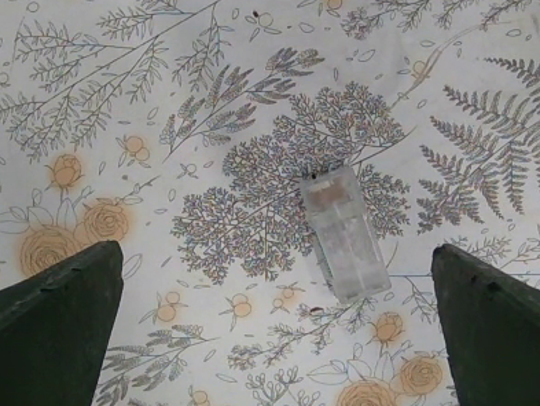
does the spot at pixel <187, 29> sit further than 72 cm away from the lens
no

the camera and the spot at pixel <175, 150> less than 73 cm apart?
yes

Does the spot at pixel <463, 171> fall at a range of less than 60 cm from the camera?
yes

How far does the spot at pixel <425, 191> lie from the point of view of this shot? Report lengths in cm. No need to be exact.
32 cm

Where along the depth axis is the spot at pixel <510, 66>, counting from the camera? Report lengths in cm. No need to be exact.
31 cm

